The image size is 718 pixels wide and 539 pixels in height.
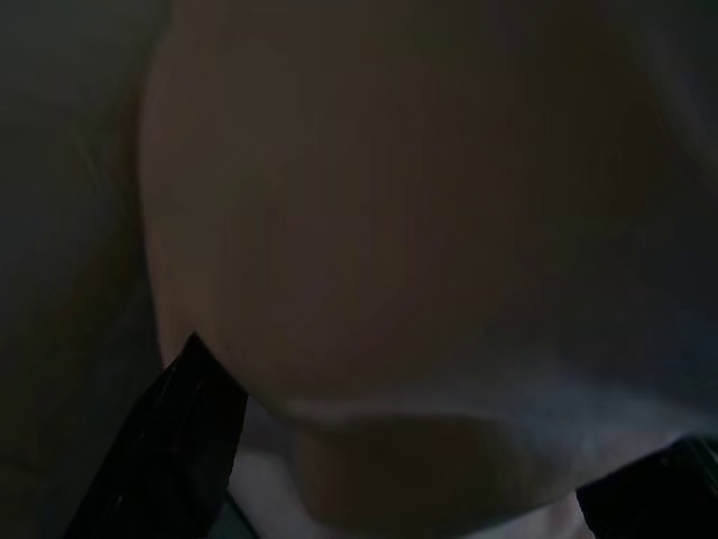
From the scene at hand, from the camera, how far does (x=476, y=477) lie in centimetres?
6.8

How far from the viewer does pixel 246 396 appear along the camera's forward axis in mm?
75

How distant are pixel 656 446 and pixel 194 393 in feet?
0.226

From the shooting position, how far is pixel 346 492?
83 mm

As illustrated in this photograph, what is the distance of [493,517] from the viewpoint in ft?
0.227

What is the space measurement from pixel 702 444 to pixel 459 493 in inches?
1.36

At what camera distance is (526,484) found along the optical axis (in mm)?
66

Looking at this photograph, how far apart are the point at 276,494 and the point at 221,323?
46mm

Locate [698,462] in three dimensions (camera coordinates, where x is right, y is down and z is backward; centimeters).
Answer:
(4.6, 2.7, -6.2)

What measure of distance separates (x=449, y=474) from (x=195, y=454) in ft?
0.138

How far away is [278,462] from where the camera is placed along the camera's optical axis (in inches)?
3.67

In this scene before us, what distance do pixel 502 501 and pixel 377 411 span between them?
0.074 ft

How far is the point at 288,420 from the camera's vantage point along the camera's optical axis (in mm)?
75

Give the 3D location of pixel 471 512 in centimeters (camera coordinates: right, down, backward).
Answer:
(1.7, 3.8, -7.0)

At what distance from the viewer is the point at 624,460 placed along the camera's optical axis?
0.066 meters

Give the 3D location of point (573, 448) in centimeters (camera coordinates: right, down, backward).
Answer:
(3.0, 2.6, -6.6)

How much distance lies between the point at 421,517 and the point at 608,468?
3.0 cm

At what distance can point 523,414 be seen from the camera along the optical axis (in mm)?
68
